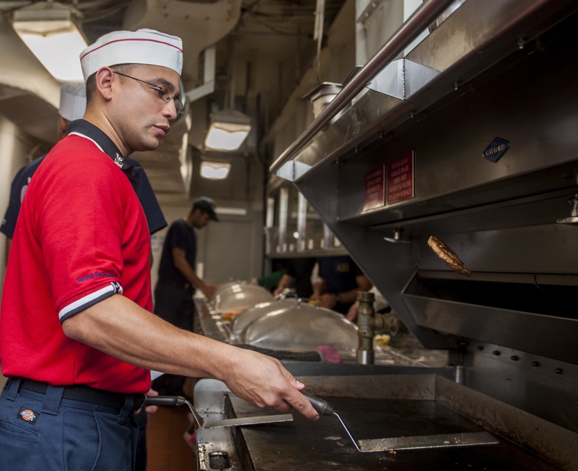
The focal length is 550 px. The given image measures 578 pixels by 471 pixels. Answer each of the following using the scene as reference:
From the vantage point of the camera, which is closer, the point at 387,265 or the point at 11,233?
the point at 387,265

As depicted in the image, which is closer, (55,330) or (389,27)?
(55,330)

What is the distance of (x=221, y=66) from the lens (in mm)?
6618

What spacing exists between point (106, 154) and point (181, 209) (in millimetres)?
9064

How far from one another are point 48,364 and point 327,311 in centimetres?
179

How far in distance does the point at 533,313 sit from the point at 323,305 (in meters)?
3.06

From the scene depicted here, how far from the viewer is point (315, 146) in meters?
1.80

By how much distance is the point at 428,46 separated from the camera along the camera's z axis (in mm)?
1034

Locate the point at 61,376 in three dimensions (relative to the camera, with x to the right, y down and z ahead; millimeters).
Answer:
(-479, 297, 1157)

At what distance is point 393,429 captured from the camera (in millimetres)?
1529

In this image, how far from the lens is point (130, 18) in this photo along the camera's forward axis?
3856 mm

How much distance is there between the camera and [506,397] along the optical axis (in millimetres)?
1696

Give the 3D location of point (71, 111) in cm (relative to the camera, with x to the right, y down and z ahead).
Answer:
(-91, -52, 228)

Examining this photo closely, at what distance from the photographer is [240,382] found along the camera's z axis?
3.52ft

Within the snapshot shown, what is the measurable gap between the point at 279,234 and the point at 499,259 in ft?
21.1

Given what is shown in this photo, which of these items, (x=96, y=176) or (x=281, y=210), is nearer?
(x=96, y=176)

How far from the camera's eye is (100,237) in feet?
3.42

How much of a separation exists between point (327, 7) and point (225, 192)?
20.2 feet

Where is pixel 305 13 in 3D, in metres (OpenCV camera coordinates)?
(0.14, -1.88, 4.61)

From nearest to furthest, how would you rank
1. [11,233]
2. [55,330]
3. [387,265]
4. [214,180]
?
[55,330], [387,265], [11,233], [214,180]

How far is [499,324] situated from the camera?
147 centimetres

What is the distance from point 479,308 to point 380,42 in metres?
1.29

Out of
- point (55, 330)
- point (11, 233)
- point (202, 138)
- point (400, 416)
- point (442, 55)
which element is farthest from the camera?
point (202, 138)
